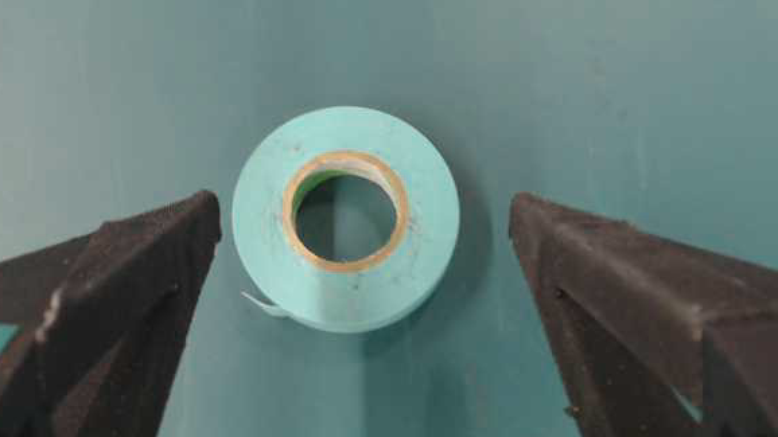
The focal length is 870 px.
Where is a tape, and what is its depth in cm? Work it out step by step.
Pixel: (366, 293)
Edges: (233, 219), (458, 219)
Size in the image = 458 − 233 = 225 px
True size ≈ 5.2 cm
Depth = focal length × true size ÷ size in the image = 870 × 5.2 ÷ 225 = 20.1 cm
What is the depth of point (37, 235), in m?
0.218
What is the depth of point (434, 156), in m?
0.207
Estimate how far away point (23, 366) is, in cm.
8.3
